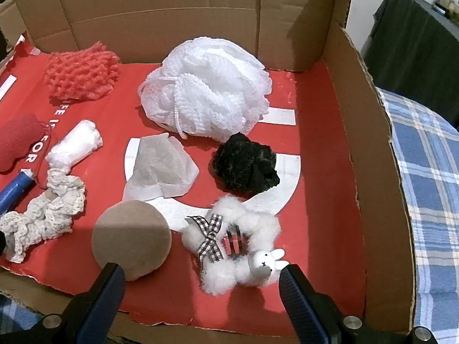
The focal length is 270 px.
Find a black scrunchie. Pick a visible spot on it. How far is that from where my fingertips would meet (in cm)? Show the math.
Where the fingertips would meet: at (202, 272), depth ≈ 12.9 cm
Black scrunchie: at (246, 166), depth ≈ 16.1 cm
Ahead = object depth - fingertip depth = 16.1 - 12.9 = 3.2 cm
Right of the fingertips ≈ 2.7 cm
Down from the fingertips ≈ -5.7 cm
Distance = √(ahead² + right² + down²) = √(3.2² + 2.7² + (-5.7)²) = 7.1 cm
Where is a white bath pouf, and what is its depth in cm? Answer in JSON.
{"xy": [207, 89], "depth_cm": 16.7}
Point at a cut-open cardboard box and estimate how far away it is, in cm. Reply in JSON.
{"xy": [381, 192], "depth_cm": 11.3}
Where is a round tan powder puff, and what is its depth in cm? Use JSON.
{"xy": [132, 239], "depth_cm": 16.2}
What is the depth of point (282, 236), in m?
0.165
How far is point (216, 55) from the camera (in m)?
0.157
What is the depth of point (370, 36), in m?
0.823
